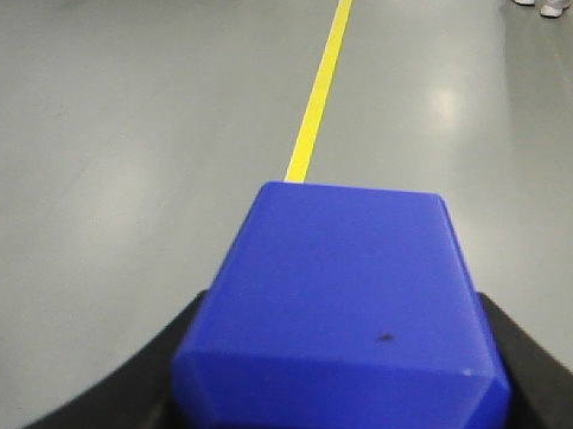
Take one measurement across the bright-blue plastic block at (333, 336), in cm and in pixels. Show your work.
Actual size ≈ 4.5 cm
Opposite edges: (185, 336), (492, 336)
Apparent size = 492 - 185 = 307 px
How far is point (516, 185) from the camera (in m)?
1.71
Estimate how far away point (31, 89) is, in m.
1.93
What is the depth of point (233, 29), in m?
2.33
